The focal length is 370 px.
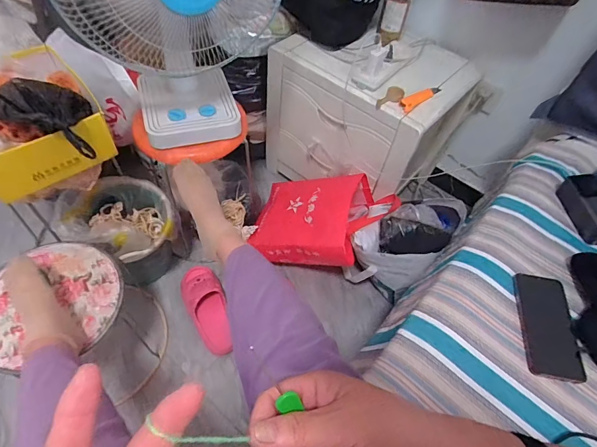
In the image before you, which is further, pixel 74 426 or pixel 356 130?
pixel 356 130

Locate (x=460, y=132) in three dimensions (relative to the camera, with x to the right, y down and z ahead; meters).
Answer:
(0.583, -0.328, 1.341)

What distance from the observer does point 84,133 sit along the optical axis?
0.755m

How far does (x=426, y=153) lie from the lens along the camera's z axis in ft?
4.501

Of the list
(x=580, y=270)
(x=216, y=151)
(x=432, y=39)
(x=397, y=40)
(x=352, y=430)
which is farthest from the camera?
(x=432, y=39)

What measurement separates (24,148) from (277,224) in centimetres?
62.6

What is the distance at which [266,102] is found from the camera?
1257 millimetres

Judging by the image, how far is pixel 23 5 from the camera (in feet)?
4.359

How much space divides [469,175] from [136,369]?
1277mm

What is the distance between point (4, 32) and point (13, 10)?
109 mm

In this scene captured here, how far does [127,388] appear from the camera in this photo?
37.09 inches

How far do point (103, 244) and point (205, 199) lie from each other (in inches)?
13.68

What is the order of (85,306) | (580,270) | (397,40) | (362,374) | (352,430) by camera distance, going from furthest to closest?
(397,40)
(85,306)
(580,270)
(362,374)
(352,430)

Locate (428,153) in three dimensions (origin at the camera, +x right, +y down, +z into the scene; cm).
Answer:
(47.9, -25.9, 137.5)

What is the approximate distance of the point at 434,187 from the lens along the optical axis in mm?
1456

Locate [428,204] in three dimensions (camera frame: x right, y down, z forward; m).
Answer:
(0.389, -0.057, 1.112)

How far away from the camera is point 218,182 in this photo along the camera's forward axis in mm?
1226

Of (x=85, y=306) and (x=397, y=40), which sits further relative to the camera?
(x=397, y=40)

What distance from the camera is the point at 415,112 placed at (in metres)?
0.951

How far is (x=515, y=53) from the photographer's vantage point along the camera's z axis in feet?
3.598

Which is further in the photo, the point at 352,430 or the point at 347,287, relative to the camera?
the point at 347,287

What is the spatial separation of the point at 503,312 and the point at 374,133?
0.581m

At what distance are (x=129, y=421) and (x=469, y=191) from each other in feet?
4.366
